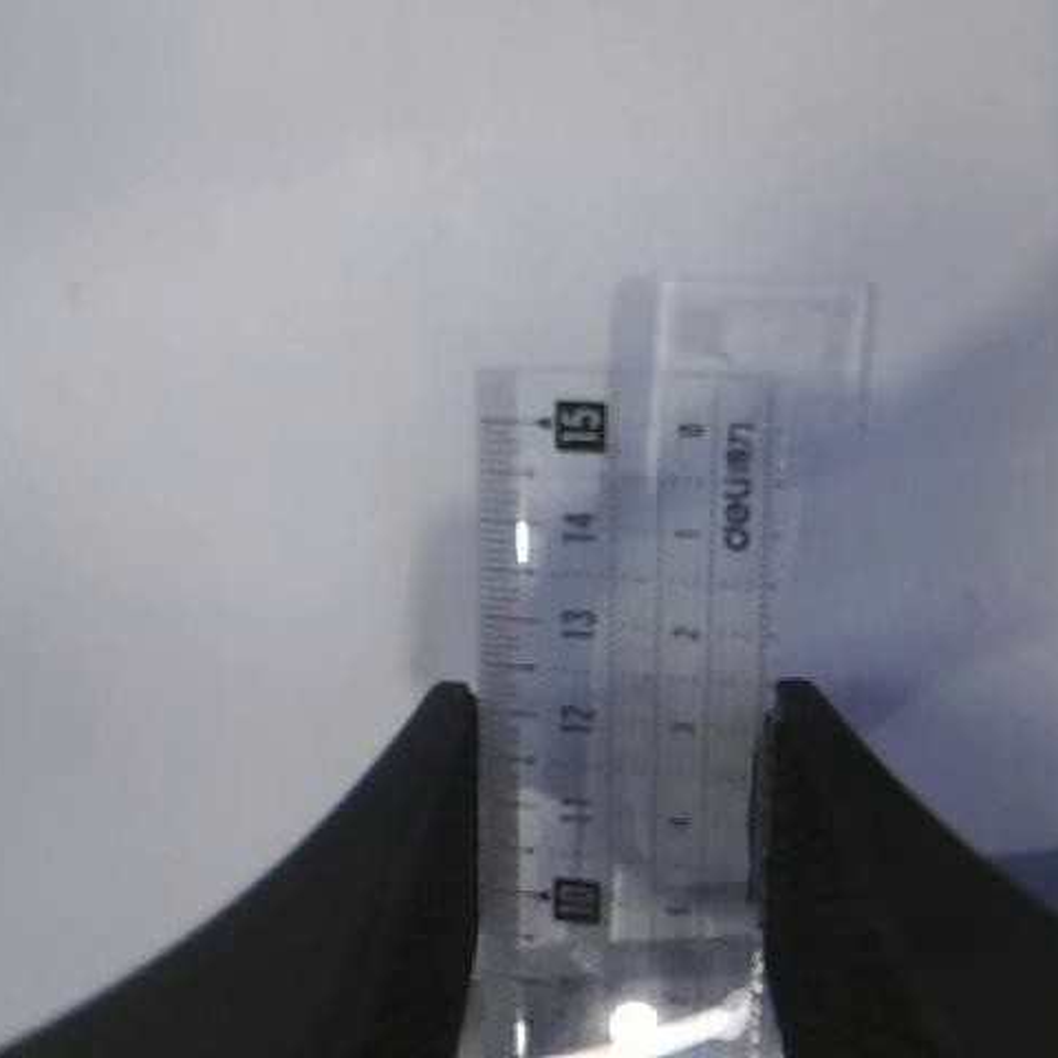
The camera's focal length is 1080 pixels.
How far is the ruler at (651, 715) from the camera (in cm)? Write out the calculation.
Real span ≈ 2.8 cm
Endpoints: (483, 715), (761, 715)
Apparent span = 761 - 483 = 278 px
Distance = focal length × real span / apparent span = 1080 × 2.8 / 278 = 10.9 cm
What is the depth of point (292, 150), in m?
0.131
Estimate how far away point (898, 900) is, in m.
0.076
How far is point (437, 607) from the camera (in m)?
0.132
